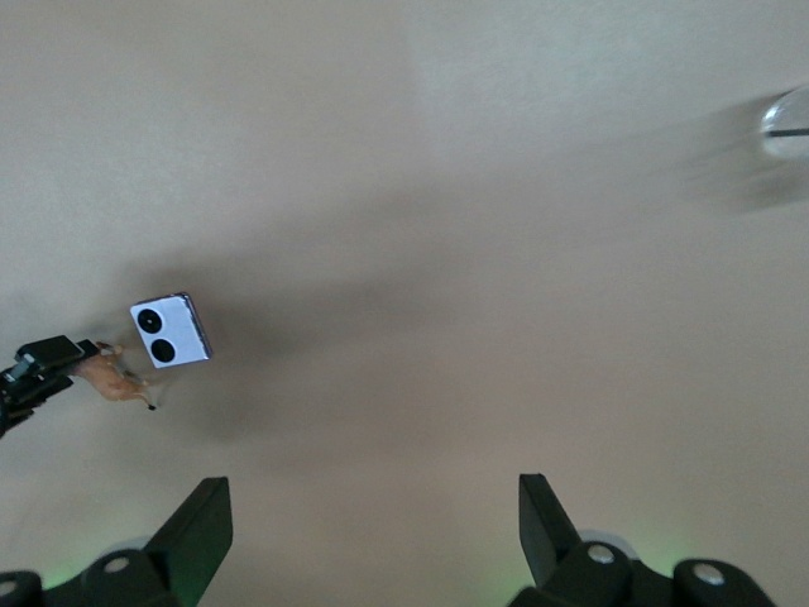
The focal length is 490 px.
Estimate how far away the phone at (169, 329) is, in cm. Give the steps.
Actual size ≈ 8.2 cm
Edge pixels: (158, 299), (182, 363)
Apparent size = sqrt((182 - 158)^2 + (363 - 299)^2) = 68 px
Depth = focal length * actual size / apparent size = 490 * 8.2 / 68 = 59.1 cm
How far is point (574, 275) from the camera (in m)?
0.512
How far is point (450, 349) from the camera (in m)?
0.560
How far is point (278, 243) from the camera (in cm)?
54.3
